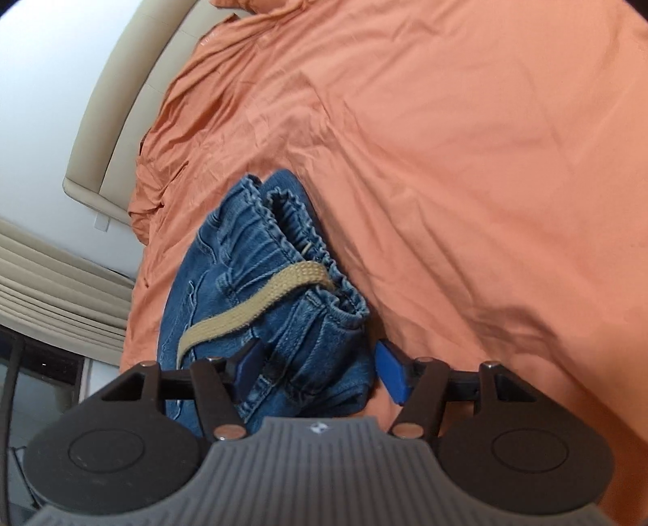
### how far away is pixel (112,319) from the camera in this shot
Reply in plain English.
Estimated at 1329 millimeters.

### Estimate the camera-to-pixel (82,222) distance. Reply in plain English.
Maybe 1359 millimeters.

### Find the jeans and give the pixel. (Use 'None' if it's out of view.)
(316,352)

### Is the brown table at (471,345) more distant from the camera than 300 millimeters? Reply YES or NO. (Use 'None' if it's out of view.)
None

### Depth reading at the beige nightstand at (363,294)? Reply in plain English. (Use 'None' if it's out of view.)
None

